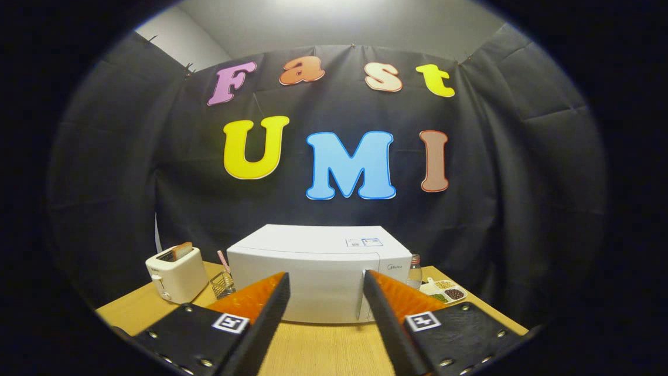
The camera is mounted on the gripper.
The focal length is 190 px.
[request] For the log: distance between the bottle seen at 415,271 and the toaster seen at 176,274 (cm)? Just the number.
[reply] 61.6
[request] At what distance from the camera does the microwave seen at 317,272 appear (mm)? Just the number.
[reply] 331
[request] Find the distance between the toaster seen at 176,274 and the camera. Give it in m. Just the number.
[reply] 0.332
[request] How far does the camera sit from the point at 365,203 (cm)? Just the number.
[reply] 72.9
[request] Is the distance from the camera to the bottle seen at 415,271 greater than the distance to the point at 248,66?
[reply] No
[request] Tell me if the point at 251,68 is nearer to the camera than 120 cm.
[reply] Yes
